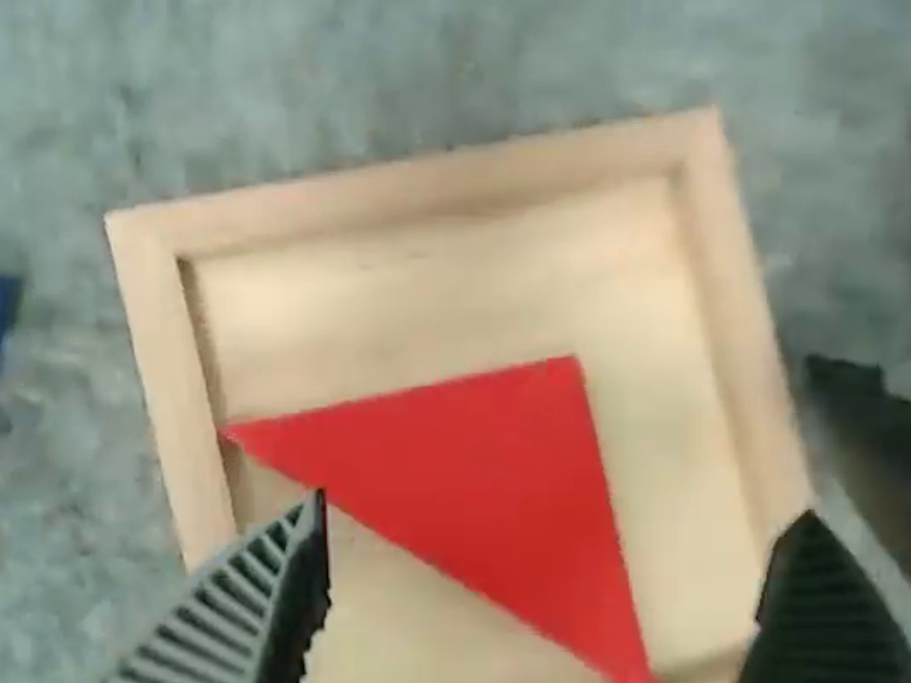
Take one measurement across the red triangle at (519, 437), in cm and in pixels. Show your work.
Physical size ≈ 4.7 cm
Opposite edges: (438, 568), (570, 357)
Apparent size = sqrt((570 - 438)^2 + (568 - 357)^2) = 249 px
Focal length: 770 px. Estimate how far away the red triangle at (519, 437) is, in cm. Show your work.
Depth = focal length * physical size / apparent size = 770 * 4.7 / 249 = 14.5 cm
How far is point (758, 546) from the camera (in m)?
0.160
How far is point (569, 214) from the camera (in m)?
0.157
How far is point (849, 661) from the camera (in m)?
0.082
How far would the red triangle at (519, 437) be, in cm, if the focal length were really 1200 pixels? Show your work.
Depth = focal length * physical size / apparent size = 1200 * 4.7 / 249 = 22.7 cm
